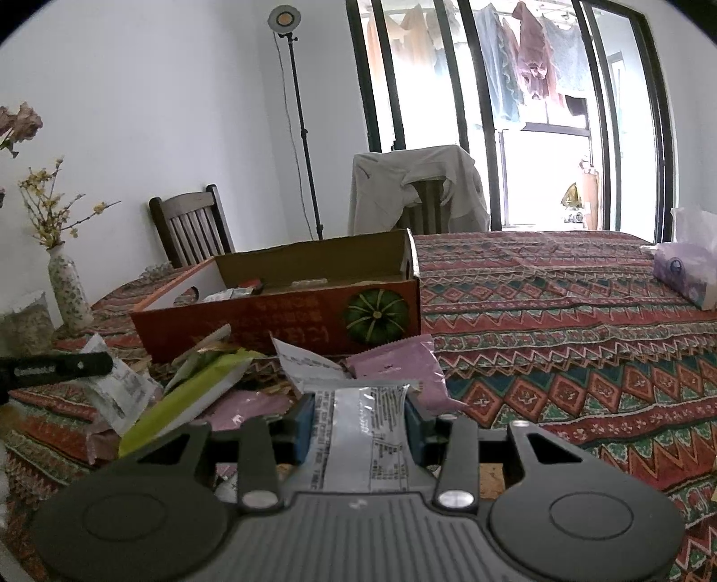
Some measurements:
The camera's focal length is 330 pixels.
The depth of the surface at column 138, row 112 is 75.2cm.
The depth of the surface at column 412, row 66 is 179.3cm.
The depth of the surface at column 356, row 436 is 10.5cm.
